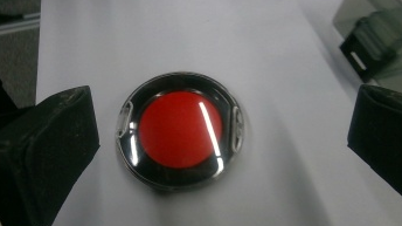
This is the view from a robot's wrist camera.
teleop here, will the red button at (180, 131) fit between the pads at 0.8 in open? Reply YES or NO. NO
